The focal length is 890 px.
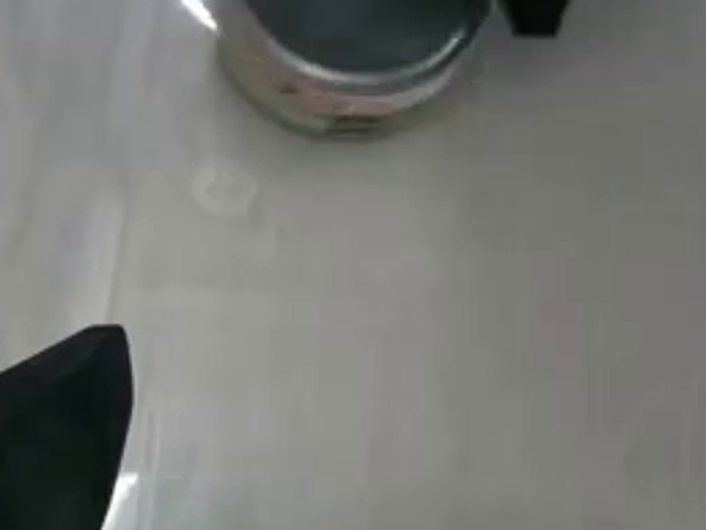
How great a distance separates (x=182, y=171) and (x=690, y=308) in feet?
0.541

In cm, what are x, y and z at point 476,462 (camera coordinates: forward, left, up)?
(25.6, -3.5, -5.6)

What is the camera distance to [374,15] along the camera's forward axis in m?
0.264

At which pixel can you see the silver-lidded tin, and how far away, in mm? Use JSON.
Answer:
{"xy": [457, 20], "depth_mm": 268}

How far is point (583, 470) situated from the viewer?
0.849ft

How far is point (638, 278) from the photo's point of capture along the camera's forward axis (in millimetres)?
282

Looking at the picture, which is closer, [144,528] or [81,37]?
[144,528]

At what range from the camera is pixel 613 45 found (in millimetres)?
313

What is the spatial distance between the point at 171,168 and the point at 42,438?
0.645ft

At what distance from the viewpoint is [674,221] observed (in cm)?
29.1

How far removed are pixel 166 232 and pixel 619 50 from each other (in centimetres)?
17.0

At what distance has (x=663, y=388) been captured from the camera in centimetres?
27.1

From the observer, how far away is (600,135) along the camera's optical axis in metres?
0.299

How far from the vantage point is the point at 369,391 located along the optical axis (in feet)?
0.850

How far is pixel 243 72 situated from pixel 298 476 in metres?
0.122

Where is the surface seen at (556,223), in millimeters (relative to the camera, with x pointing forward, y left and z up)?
(285, -66, 13)

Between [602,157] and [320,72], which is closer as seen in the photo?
[320,72]
